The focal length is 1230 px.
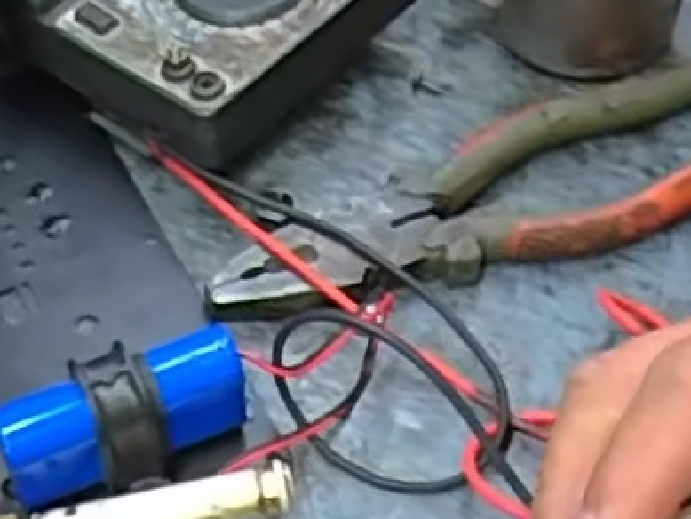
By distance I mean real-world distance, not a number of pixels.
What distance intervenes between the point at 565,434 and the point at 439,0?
237 millimetres

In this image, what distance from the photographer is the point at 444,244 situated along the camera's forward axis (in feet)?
1.26

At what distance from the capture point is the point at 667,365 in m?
0.26

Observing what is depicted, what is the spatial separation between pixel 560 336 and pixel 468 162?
6.5 centimetres

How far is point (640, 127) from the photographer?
433mm

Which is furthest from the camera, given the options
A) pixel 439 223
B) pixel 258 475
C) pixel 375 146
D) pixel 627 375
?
pixel 375 146

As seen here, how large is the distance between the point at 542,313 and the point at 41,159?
6.93 inches

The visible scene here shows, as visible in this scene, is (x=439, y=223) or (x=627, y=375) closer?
(x=627, y=375)

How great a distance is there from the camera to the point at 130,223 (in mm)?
400

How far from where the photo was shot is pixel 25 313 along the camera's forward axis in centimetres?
37.7

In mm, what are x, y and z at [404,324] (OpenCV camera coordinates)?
(18, 20, 384)

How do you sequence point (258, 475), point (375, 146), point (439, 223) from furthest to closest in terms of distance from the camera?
point (375, 146) → point (439, 223) → point (258, 475)

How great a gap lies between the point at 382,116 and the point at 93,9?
10.7 cm

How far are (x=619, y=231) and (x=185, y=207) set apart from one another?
140 mm

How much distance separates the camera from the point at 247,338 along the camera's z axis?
1.241 feet

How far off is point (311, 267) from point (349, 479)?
67 mm

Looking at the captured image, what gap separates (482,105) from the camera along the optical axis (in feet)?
1.45

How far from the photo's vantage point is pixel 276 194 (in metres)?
0.41

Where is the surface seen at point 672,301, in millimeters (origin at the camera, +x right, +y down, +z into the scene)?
(101, 13, 390)

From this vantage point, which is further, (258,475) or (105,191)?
(105,191)

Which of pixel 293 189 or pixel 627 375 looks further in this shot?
pixel 293 189

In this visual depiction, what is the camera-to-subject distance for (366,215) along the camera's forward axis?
0.39 meters

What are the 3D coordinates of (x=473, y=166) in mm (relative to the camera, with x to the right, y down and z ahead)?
(41, -30, 405)
